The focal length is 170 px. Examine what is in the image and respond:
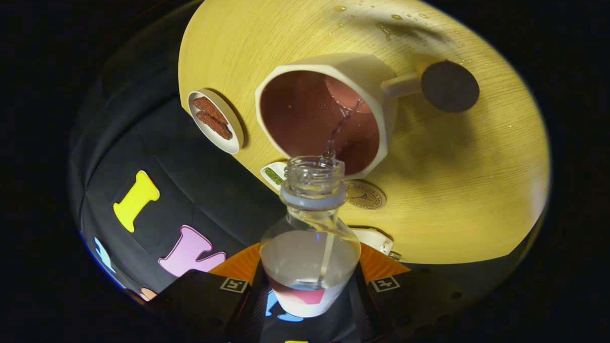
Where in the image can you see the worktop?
[464, 198]

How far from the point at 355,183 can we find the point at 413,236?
0.266 metres

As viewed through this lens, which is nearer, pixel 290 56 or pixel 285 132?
pixel 285 132

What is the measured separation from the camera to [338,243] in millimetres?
86

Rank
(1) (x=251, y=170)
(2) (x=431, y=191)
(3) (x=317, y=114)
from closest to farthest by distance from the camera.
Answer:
1. (3) (x=317, y=114)
2. (2) (x=431, y=191)
3. (1) (x=251, y=170)

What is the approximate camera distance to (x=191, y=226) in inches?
18.99

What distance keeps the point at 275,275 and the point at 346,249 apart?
46 mm

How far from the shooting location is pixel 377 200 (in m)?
0.280

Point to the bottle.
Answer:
[309, 249]

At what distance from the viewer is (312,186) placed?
80 millimetres

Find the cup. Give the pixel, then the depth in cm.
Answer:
(322, 117), 14.5 cm

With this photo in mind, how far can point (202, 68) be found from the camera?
224mm

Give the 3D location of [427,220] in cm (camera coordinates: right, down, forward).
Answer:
(24.2, 11.0, 24.9)

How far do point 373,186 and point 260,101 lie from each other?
23.5 cm

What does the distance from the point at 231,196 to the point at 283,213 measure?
0.219 meters

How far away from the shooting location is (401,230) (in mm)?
341

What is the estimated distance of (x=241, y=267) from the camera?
3.40 inches

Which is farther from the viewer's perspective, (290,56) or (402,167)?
(402,167)

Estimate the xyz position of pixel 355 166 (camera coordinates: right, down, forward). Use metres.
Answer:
(0.033, -0.003, 0.104)

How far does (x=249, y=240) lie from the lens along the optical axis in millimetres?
553

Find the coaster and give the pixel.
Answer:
(449,86)
